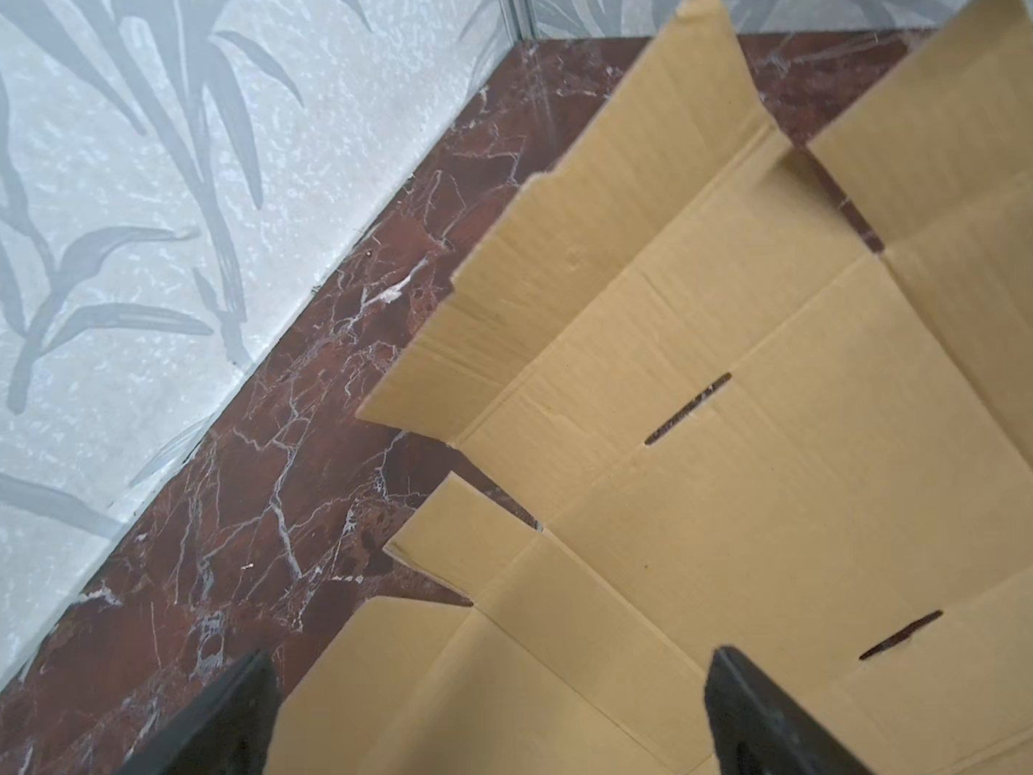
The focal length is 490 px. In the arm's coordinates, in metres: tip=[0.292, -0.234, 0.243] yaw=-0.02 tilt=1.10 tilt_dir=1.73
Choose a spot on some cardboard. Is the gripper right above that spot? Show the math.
Cardboard: at (934, 427)
Where the gripper would land: (620, 724)
Error right in the picture ≈ 0.137 m
Error up in the picture ≈ 0.081 m
Picture right, in the arm's axes = (cos(yaw), sin(yaw)) = (cos(-0.02), sin(-0.02)) = (1.000, -0.020)
Picture up, in the arm's axes = (-sin(yaw), cos(yaw)) = (0.020, 1.000)
Move = error right × picture right + error up × picture up = 0.137 × (1.000, -0.020) + 0.081 × (0.020, 1.000) = (0.139, 0.078) m
Goal = tip + move = (0.292, -0.234) + (0.139, 0.078) = (0.431, -0.156) m
Distance to move = √(0.139² + 0.078²) = 0.159 m
Lined up (within 0.02 m)? 0.159 ≥ 0.02, so no
